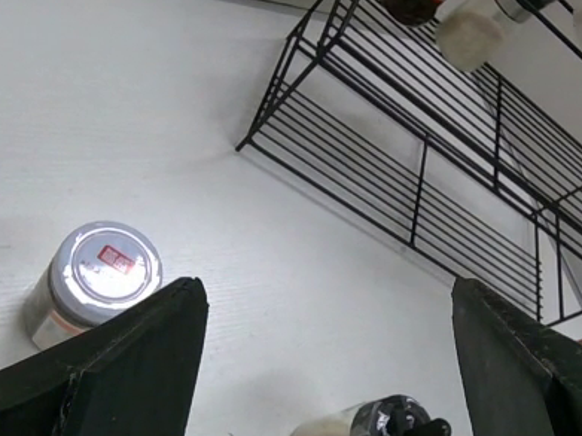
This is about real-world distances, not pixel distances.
| Euclidean distance pixel <416, 24> to pixel <544, 284> | 40.1 cm. |
| measured depth of pixel <234, 261> | 51.0 cm. |
| farther of pixel <69, 369> and pixel <366, 279> | Pixel <366, 279>. |
| sensor-to-pixel <448, 43> distance | 57.7 cm. |
| pixel <544, 284> z-depth | 75.6 cm. |
| pixel <416, 24>/pixel <573, 372> farther from lens | Pixel <416, 24>. |
| 3D distance between pixel <69, 369> and pixel <448, 43> | 56.1 cm. |
